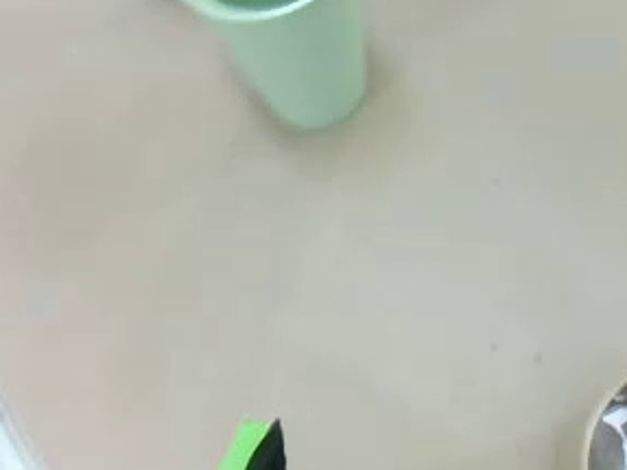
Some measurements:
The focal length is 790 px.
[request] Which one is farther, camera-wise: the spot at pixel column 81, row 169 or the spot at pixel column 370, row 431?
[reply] The spot at pixel column 81, row 169
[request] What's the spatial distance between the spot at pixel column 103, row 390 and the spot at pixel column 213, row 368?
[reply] About 7.4 centimetres
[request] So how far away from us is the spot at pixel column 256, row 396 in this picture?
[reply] About 46.2 centimetres
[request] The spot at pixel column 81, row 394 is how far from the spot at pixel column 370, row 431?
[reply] About 18.4 centimetres
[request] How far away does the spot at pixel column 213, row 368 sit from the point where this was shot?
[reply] About 47.0 centimetres
